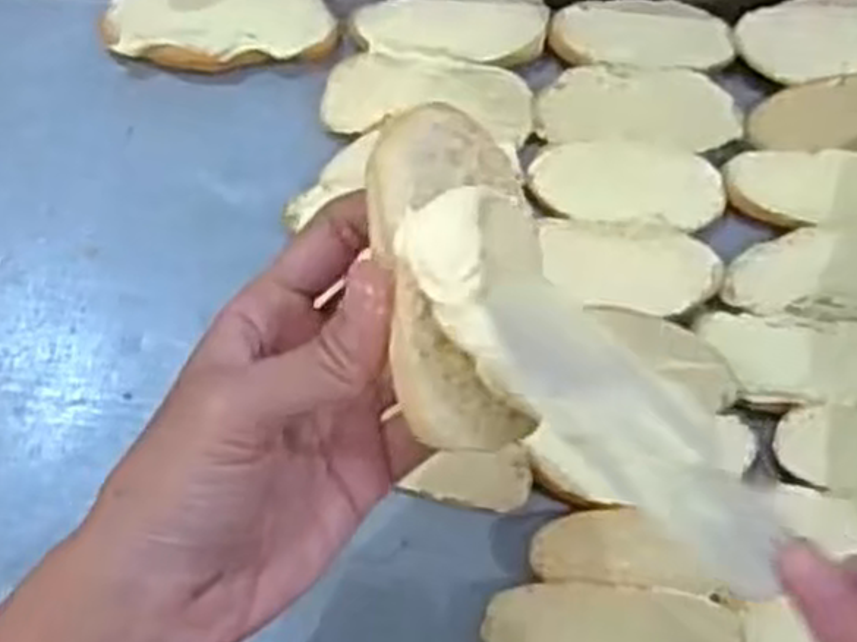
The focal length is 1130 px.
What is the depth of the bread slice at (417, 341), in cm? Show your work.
Endpoints: (441, 103), (454, 450)
Physical size: about 8.7 cm
Apparent size = sqrt((454 - 441)^2 + (450 - 103)^2) = 347 px
Depth = focal length * physical size / apparent size = 1130 * 8.7 / 347 = 28.3 cm
